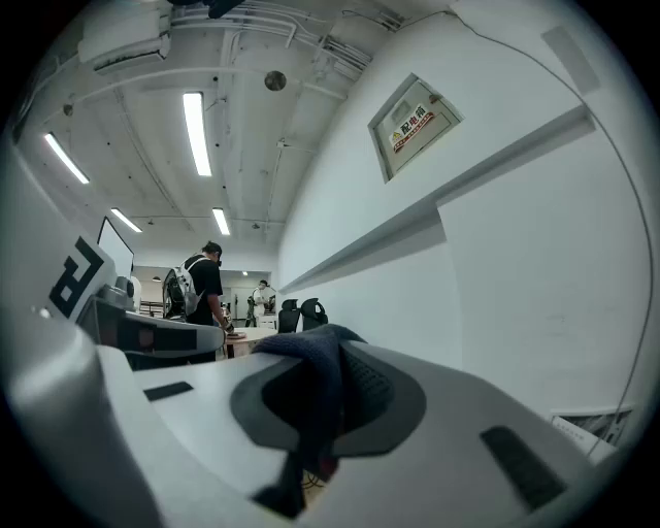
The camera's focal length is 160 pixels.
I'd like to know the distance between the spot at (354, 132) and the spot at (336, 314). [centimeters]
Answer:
164.3 centimeters
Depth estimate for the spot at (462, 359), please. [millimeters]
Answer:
398 millimeters
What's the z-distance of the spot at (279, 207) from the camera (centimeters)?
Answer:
325.4 centimeters
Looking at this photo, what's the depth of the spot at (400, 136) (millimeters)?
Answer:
661 millimeters
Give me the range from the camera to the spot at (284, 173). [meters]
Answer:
2.356 meters
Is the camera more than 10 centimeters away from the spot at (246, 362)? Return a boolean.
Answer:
False
